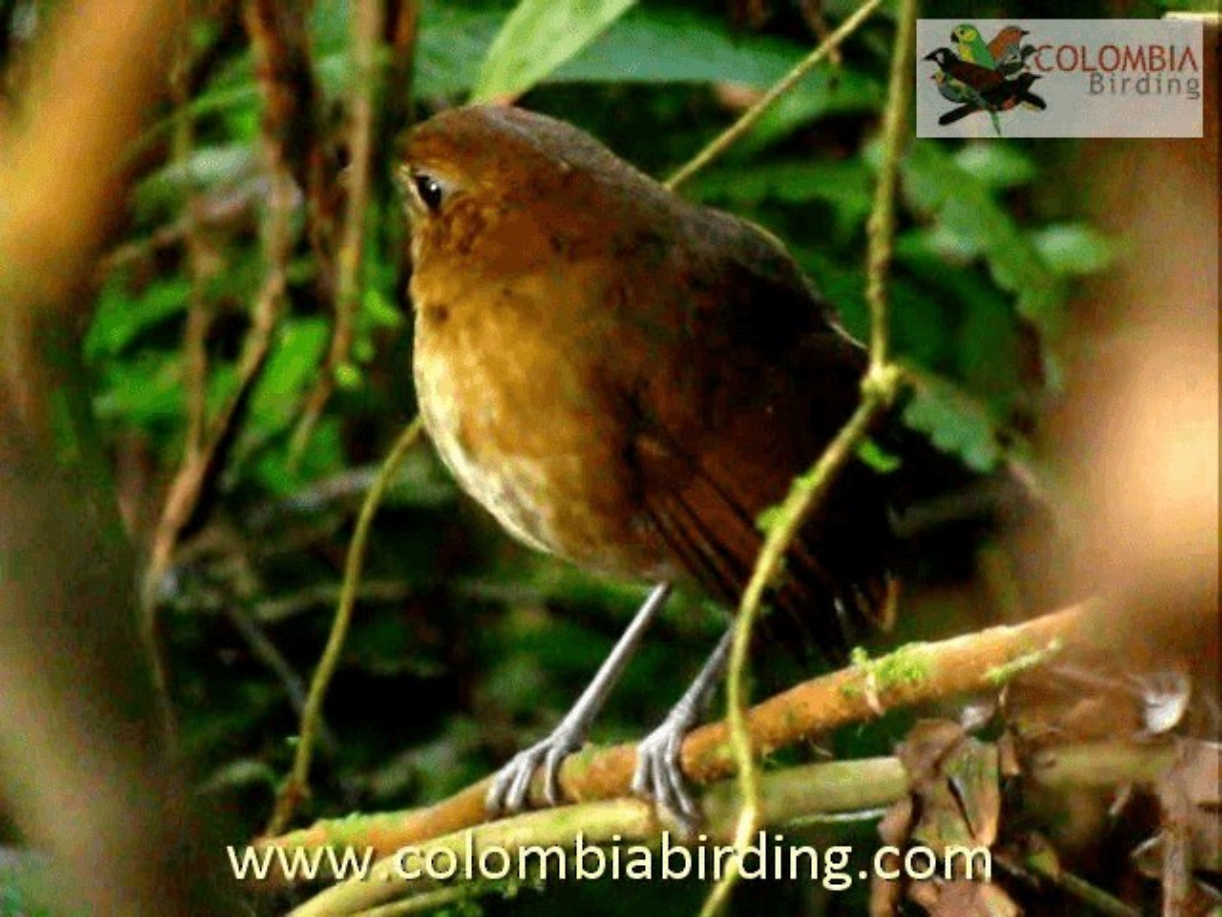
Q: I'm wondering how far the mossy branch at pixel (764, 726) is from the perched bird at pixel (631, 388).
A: 8.5 cm
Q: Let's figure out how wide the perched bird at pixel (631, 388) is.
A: 8.9 cm
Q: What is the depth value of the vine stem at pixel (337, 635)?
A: 79.0 cm
